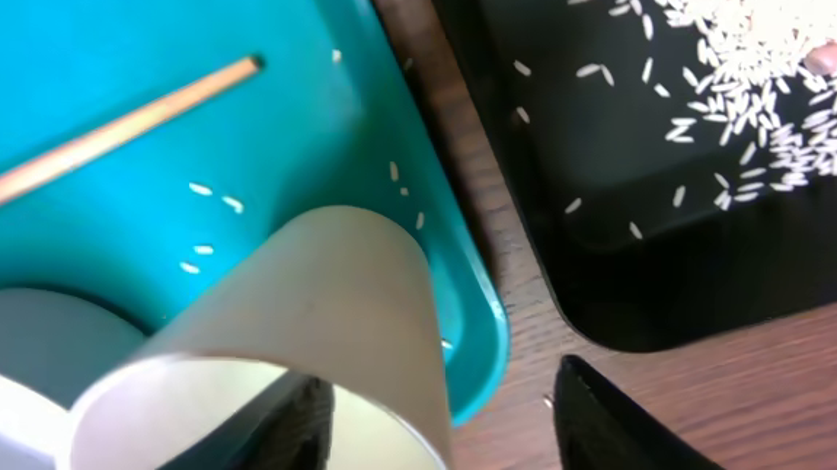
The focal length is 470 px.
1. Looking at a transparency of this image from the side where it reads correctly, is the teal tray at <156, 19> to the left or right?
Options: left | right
left
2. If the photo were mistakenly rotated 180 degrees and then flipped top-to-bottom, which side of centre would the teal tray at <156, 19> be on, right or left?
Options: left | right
right
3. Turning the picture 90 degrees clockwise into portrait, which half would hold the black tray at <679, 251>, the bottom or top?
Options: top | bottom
bottom
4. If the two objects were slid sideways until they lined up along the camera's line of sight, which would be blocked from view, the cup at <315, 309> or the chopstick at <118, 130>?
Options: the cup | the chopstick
the chopstick
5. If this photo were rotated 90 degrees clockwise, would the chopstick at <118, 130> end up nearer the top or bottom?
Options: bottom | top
top
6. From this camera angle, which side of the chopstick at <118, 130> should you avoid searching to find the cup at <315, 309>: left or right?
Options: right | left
left
